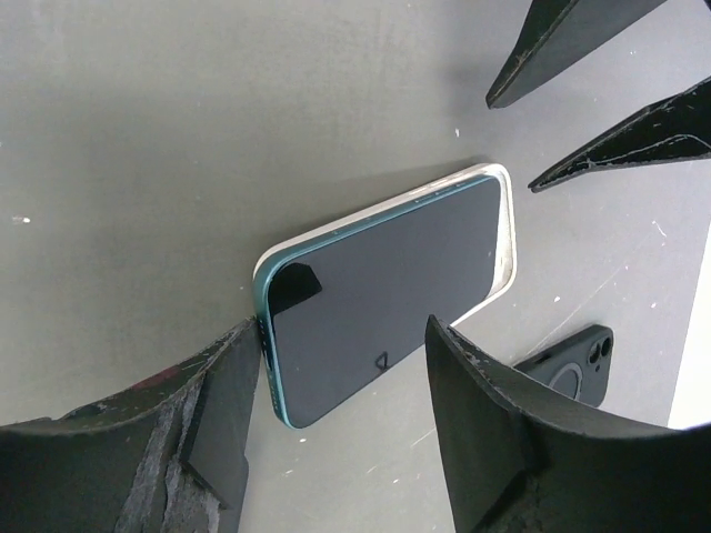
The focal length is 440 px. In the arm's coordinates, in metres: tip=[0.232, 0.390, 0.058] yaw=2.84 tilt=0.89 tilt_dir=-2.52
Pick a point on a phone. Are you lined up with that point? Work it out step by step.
Phone: pixel (349, 291)
Going straight down, the gripper lands at: (303, 309)
Offset right in the image ~ 0.023 m
Offset up in the image ~ 0.004 m
Image right, in the arm's axes = (cos(yaw), sin(yaw)) = (cos(2.84), sin(2.84)) = (-0.955, 0.297)
Image up, in the arm's axes = (-sin(yaw), cos(yaw)) = (-0.297, -0.955)
Move = offset right * image right + offset up * image up = 0.023 * (-0.955, 0.297) + 0.004 * (-0.297, -0.955) = (-0.023, 0.003) m
Goal = tip + move = (0.232, 0.390) + (-0.023, 0.003) = (0.209, 0.393) m
Distance to move = sqrt((-0.023)**2 + 0.003**2) = 0.023 m
Lined up (within 0.02 m)? 0.023 >= 0.02, so no
